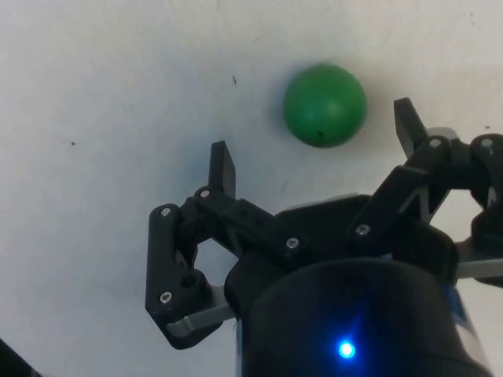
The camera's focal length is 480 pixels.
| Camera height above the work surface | 0.242 m |
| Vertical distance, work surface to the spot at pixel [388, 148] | 0.000 m |
